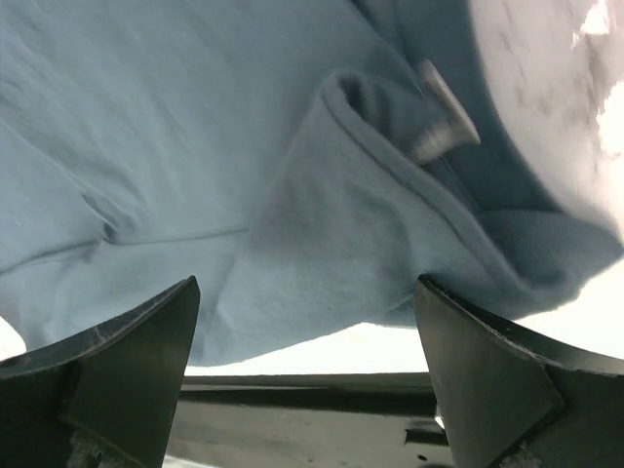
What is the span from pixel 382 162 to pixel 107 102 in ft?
0.500

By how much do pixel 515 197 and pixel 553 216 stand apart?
0.014 metres

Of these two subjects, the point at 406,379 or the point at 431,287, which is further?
the point at 406,379

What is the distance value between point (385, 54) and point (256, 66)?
0.052m

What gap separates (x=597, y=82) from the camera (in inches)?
4.23

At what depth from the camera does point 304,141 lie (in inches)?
5.78

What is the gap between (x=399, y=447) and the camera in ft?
0.850

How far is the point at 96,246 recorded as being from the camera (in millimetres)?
284

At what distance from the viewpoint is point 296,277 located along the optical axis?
0.176m

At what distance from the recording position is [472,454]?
0.321 ft

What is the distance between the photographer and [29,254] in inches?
13.95

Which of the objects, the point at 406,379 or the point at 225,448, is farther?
the point at 225,448

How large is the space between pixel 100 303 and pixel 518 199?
325 mm

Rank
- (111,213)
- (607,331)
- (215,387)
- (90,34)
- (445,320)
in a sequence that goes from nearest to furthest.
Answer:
(445,320), (607,331), (90,34), (111,213), (215,387)

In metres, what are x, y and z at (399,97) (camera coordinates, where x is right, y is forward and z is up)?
(0.031, 0.131, 0.047)

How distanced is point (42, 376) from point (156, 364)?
0.047 m

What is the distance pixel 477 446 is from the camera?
0.095 metres

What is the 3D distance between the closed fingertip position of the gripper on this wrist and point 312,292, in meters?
0.028

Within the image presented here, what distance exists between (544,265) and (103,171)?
23.6 centimetres

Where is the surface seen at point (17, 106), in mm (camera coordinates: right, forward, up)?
(-182, 234, 80)

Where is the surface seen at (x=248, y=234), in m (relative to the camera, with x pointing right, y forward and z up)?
(-0.031, 0.192, 0.000)

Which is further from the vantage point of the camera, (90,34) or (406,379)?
(406,379)

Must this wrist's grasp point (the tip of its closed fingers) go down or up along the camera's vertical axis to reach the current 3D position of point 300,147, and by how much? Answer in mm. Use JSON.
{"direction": "up", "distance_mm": 55}

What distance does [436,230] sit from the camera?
135 mm

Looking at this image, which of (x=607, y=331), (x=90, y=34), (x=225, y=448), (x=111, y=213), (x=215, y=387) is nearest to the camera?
(x=607, y=331)

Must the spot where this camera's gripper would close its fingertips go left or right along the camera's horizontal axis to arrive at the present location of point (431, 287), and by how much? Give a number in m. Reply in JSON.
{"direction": "right", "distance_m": 0.044}

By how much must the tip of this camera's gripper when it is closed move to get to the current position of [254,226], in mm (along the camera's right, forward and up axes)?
(-25, 34, 25)
